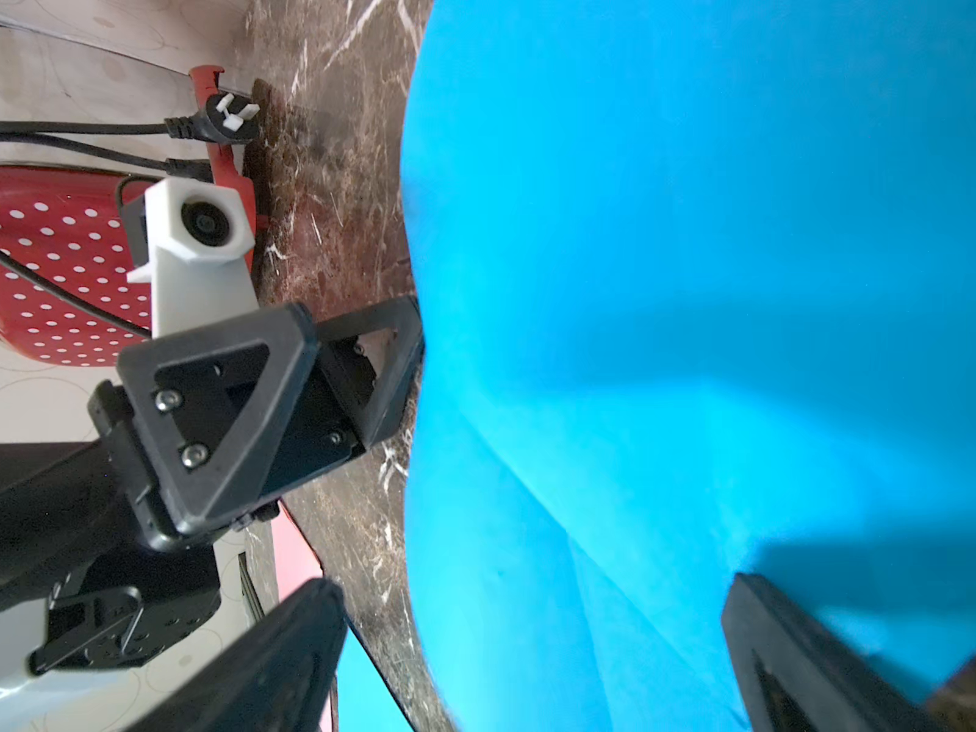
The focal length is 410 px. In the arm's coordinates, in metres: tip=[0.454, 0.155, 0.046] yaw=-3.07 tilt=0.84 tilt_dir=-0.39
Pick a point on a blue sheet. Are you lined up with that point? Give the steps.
Blue sheet: pixel (766, 224)
Spot straight below the gripper: (622, 539)
Gap right in the picture ≈ 0.034 m
Gap up in the picture ≈ 0.078 m
Picture right, in the arm's axes = (cos(yaw), sin(yaw)) = (cos(-3.07), sin(-3.07)) = (-0.997, -0.072)
Picture up, in the arm's axes = (-sin(yaw), cos(yaw)) = (0.072, -0.997)
Move = gap right · picture right + gap up · picture up = 0.034 · (-0.997, -0.072) + 0.078 · (0.072, -0.997) = (-0.028, -0.080) m
New position = tip + move = (0.454, 0.155) + (-0.028, -0.080) = (0.426, 0.075) m
Length of the move = √((-0.028)² + (-0.080)²) = 0.085 m
Lined up (within 0.02 m)? 0.085 ≥ 0.02, so no
